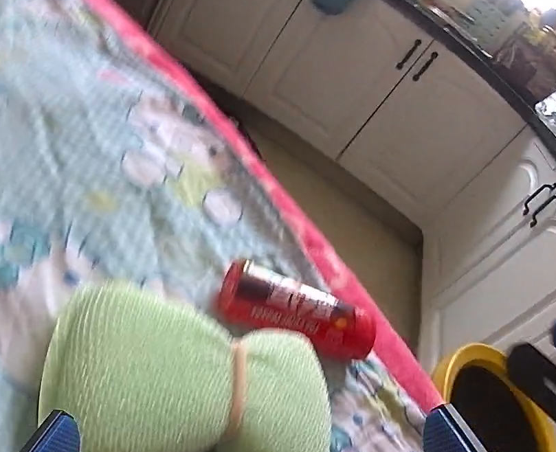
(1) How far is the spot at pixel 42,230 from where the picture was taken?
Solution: 19.4 cm
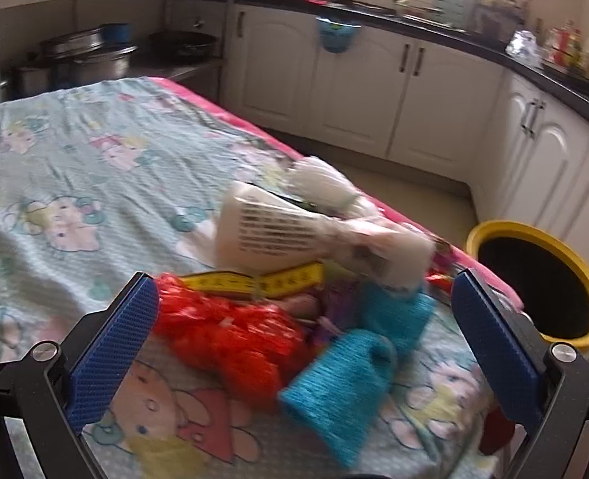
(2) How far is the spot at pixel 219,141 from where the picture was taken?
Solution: 48.1 cm
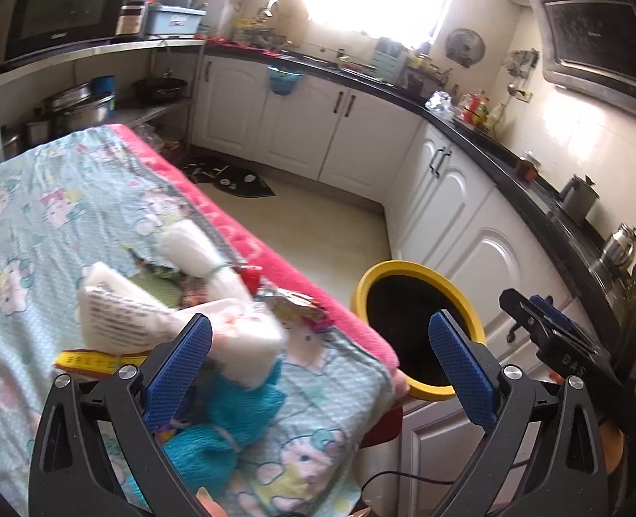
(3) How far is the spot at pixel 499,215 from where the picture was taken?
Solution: 53.8 cm
